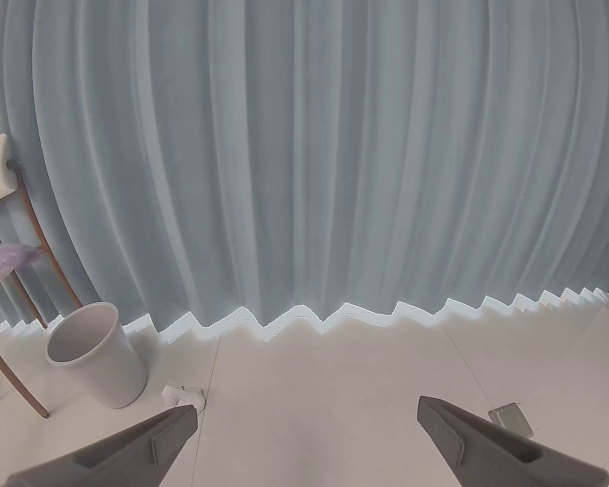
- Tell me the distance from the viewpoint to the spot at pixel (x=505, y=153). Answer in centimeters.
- 54.8 cm.
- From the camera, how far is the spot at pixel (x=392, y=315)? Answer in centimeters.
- 79.6 cm.
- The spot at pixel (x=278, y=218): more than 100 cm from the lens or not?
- No.
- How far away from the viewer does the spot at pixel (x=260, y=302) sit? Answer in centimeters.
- 70.0 cm.
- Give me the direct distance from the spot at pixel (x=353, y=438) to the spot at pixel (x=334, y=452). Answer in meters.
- 0.056 m.
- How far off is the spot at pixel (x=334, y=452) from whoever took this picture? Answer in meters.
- 0.404 m.
